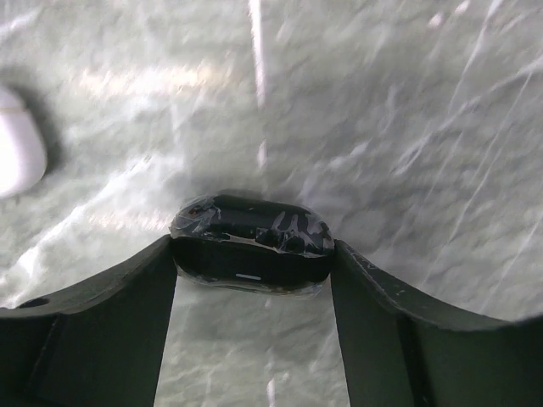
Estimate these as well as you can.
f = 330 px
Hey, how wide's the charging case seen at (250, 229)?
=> 36 mm
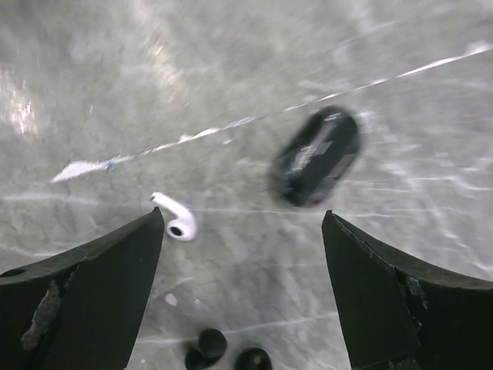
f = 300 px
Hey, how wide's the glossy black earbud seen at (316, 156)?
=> 37 mm
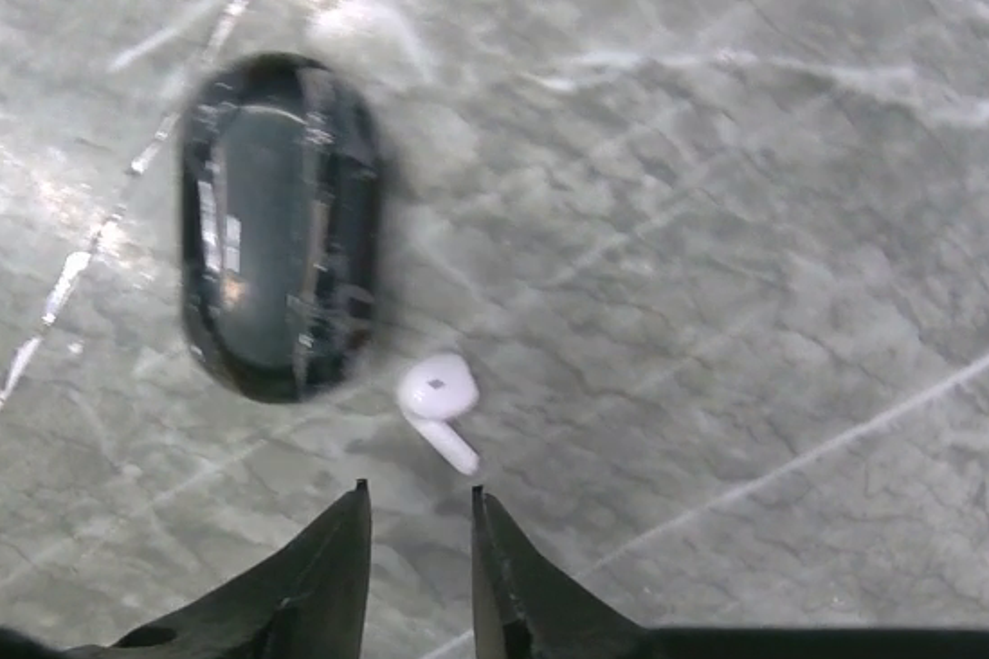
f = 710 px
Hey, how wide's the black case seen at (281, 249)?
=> 38 mm
